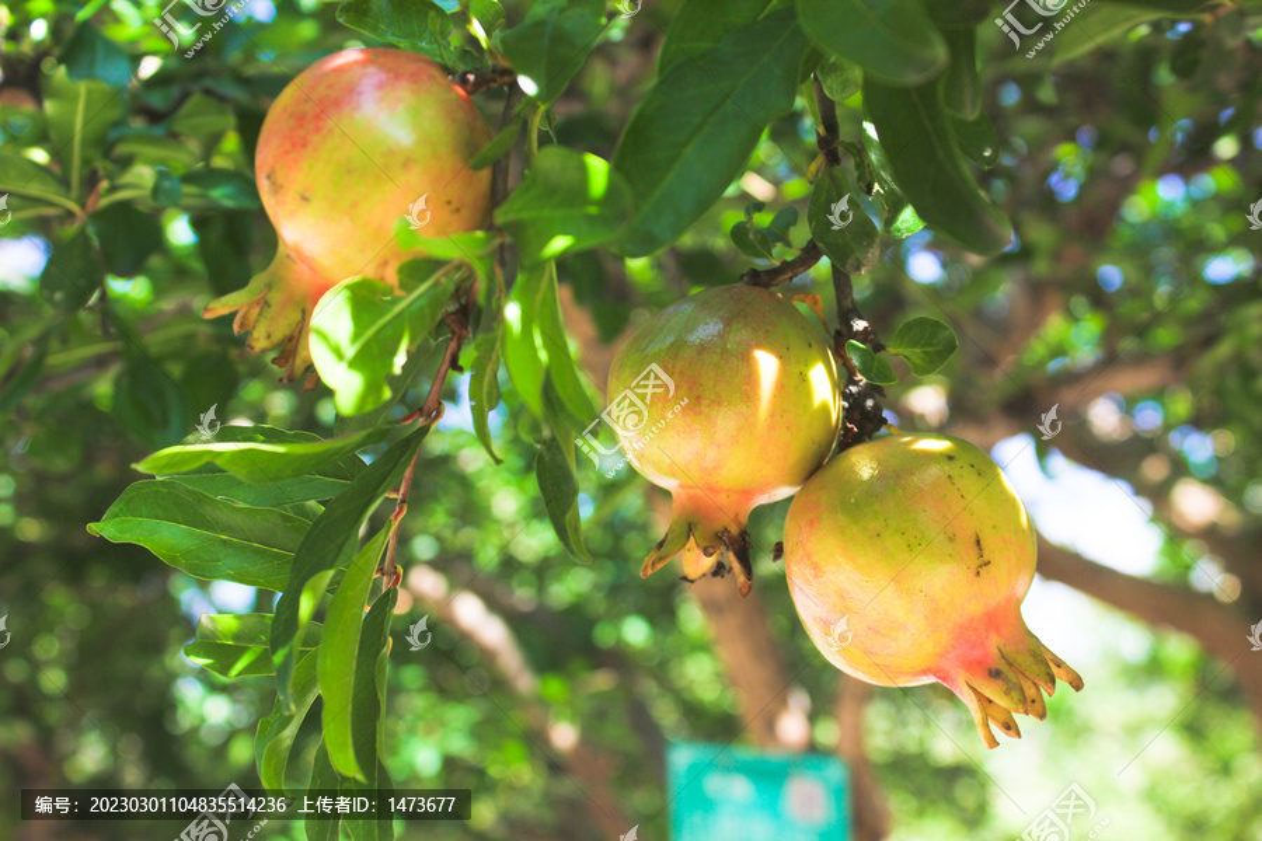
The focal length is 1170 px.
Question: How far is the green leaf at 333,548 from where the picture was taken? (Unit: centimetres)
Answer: 32.7

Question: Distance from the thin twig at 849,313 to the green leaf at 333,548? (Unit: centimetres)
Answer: 18.6

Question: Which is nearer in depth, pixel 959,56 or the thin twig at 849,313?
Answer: pixel 959,56

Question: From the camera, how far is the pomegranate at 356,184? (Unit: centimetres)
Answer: 34.5

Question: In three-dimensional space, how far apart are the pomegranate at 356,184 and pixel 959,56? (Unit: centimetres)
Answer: 17.3

